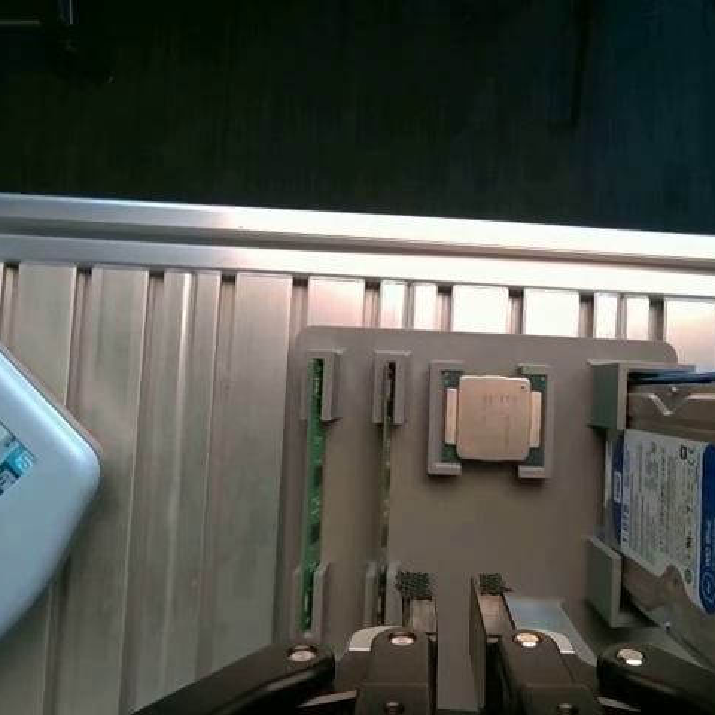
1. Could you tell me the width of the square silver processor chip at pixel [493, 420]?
About 3.8 centimetres across.
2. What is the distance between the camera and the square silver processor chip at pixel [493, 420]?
Approximately 30.1 centimetres.
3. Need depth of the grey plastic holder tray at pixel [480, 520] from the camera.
31.2 centimetres.
